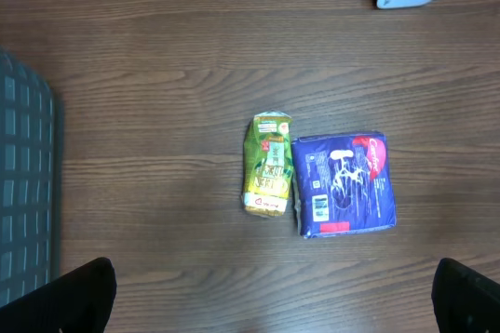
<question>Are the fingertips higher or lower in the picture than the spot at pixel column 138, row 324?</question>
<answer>higher</answer>
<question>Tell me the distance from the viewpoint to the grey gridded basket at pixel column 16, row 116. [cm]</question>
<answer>33 centimeters</answer>
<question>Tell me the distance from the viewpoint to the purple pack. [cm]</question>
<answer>38 centimeters</answer>
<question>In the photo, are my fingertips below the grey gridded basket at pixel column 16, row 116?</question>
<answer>yes</answer>
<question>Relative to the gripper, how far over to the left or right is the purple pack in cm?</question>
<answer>right by 10 centimeters</answer>
